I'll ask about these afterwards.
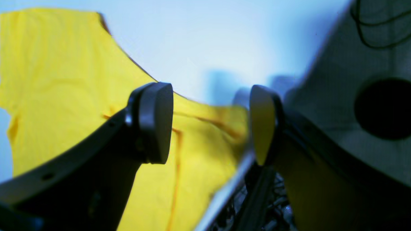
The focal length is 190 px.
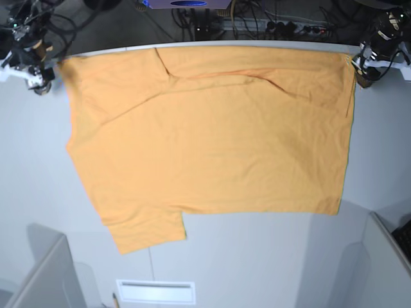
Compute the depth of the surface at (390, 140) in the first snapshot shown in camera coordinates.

approximately 64.4 cm

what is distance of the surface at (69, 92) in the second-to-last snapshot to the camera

approximately 25.3 cm

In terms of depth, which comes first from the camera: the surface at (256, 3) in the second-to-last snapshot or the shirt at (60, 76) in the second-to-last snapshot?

the surface at (256, 3) in the second-to-last snapshot

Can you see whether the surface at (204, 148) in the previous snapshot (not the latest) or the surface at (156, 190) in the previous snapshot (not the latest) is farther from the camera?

the surface at (156, 190) in the previous snapshot (not the latest)

